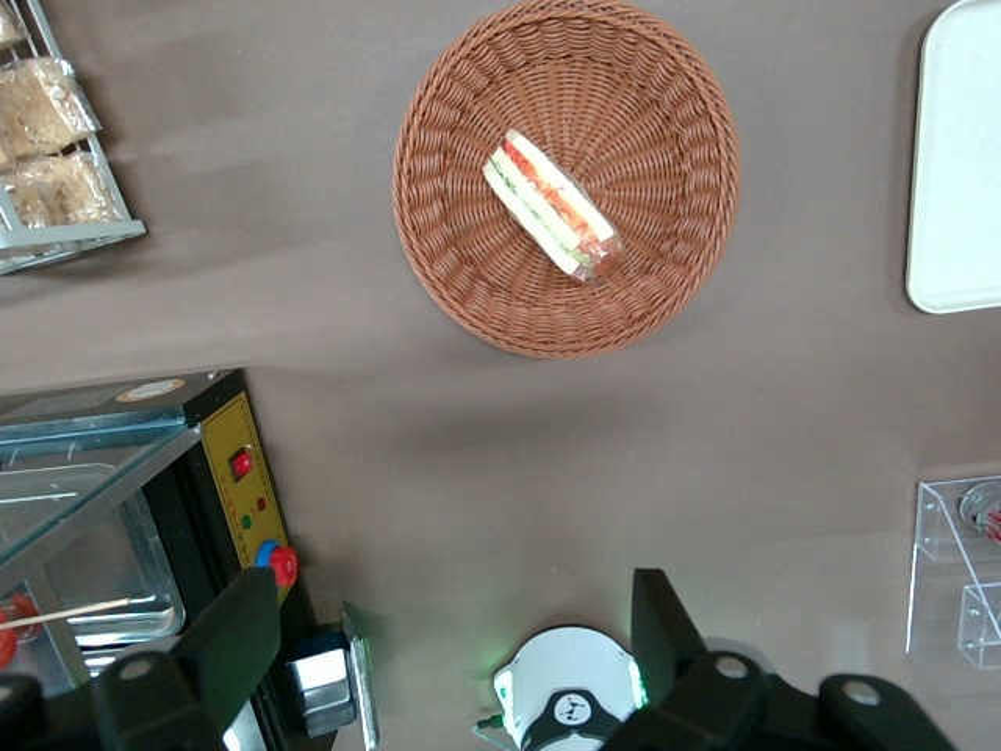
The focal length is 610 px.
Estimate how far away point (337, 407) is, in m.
0.646
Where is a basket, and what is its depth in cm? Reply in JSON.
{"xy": [596, 79], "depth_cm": 52.3}
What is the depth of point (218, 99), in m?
0.553
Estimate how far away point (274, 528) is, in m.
0.658
